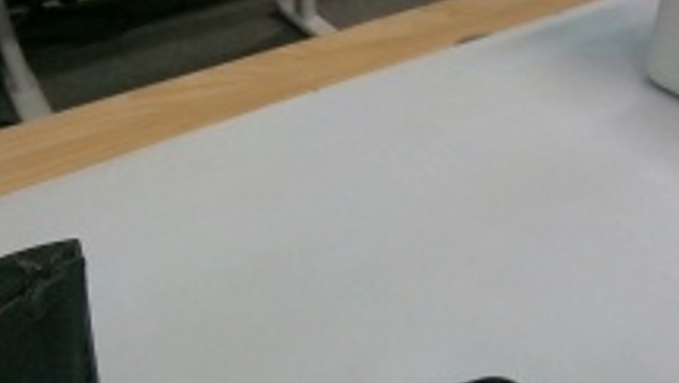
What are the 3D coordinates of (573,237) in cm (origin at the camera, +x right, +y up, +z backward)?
(10.3, -2.0, -29.7)

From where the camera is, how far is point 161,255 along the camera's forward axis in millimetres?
291

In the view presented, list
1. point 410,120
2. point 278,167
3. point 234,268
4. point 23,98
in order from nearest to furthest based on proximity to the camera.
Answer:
point 234,268, point 278,167, point 410,120, point 23,98

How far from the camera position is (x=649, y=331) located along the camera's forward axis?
25.4cm

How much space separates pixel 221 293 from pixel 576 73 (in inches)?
10.36

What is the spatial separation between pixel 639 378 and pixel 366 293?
0.106 meters

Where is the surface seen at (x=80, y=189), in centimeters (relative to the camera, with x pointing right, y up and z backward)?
(-12.3, 0.0, -32.9)

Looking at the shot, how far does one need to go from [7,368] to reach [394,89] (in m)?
0.347

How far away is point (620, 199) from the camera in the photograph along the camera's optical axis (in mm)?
318

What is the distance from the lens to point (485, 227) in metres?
0.303

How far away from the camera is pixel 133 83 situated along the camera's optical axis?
172.6 centimetres

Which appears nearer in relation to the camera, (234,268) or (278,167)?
(234,268)

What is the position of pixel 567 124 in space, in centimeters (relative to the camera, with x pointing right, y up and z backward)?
(12.4, 3.6, -37.1)

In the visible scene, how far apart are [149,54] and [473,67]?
1.557 meters

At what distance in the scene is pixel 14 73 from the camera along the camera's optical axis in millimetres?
1588

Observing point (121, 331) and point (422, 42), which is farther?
point (422, 42)

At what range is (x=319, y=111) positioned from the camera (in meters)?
0.384

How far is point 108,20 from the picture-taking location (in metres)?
1.990

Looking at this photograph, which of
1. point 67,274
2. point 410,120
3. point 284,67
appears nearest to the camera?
point 67,274

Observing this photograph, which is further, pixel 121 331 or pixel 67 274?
pixel 121 331

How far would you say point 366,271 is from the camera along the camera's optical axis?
11.11 inches

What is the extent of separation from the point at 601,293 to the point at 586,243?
3.0cm

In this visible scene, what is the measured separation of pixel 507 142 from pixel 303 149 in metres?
0.106
